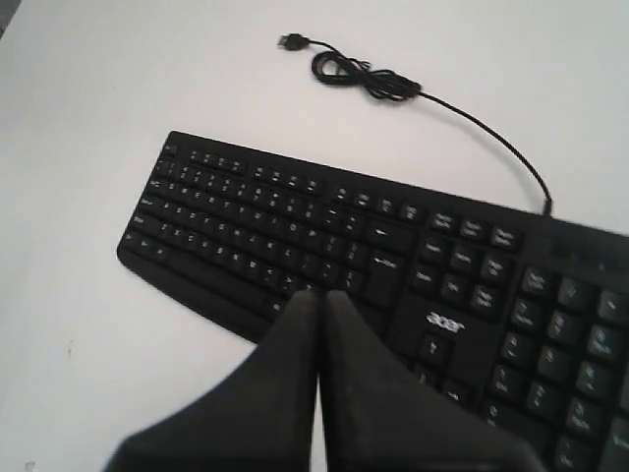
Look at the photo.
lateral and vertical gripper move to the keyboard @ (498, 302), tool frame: right by 4 inches, down by 3 inches
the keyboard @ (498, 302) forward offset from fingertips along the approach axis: 6 inches
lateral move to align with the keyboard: right by 4 inches
